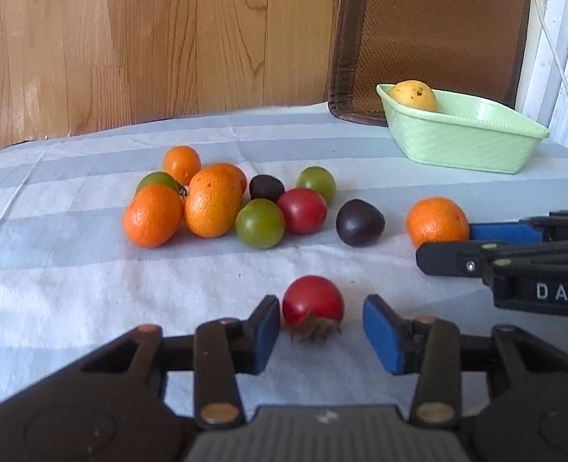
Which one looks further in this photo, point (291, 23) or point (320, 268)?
point (291, 23)

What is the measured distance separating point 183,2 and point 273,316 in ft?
1.35

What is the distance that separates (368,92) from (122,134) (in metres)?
0.34

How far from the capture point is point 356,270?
0.668 ft

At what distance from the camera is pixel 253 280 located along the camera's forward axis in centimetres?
19.5

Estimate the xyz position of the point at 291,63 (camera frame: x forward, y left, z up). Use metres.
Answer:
(0.459, -0.006, 0.226)

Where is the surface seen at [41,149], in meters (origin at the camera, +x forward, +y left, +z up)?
(0.362, 0.296, 0.093)

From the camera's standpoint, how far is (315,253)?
0.21 metres

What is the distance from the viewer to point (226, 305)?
7.07 inches

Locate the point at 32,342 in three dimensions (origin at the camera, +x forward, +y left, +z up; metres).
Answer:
(0.147, 0.130, -0.056)

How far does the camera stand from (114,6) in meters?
0.35

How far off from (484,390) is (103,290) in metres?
0.20

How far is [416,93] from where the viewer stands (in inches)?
14.97

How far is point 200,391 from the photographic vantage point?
69mm

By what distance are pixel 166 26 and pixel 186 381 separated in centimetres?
41.4

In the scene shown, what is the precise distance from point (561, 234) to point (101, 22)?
50.4 cm

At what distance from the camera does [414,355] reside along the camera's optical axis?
0.318ft

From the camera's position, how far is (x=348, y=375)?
147 millimetres

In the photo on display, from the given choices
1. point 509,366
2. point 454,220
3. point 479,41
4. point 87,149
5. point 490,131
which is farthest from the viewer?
point 479,41

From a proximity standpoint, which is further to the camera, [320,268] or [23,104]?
[23,104]

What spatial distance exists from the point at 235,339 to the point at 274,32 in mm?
434

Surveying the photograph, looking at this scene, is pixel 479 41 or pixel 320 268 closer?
pixel 320 268

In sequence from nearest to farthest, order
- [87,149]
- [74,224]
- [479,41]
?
[74,224] < [87,149] < [479,41]
